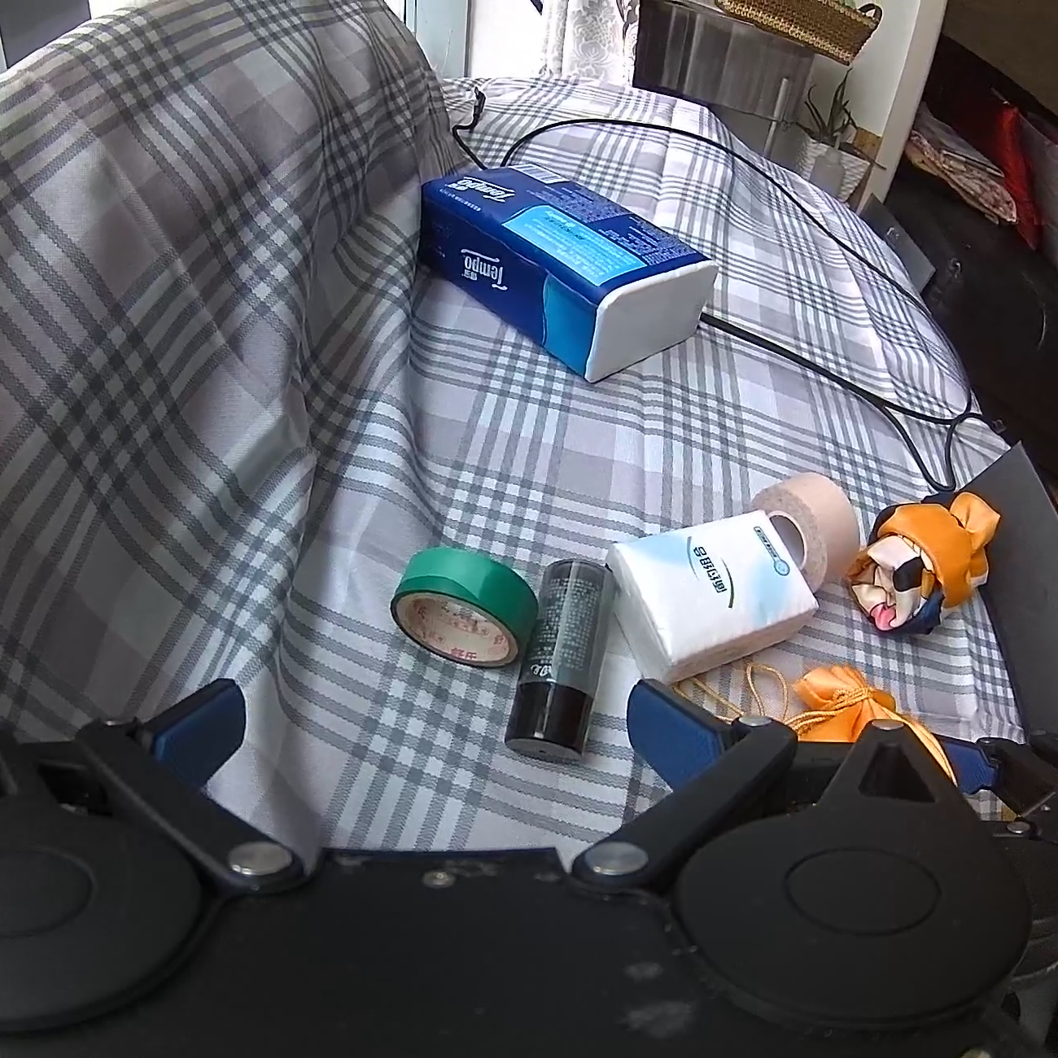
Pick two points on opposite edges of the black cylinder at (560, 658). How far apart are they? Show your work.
Physical size: about 2.6 cm
Endpoints: (526, 651), (601, 668)
Size in pixels = sqrt((601 - 526)^2 + (668 - 651)^2) = 77 px
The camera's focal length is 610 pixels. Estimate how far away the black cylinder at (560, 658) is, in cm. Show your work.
Distance = focal length * physical size / size in pixels = 610 * 2.6 / 77 = 20.6 cm
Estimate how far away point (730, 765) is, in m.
0.078
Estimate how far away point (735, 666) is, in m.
0.218
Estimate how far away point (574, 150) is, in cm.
46.2
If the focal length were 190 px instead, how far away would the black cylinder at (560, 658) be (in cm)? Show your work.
Distance = focal length * physical size / size in pixels = 190 * 2.6 / 77 = 6.4 cm
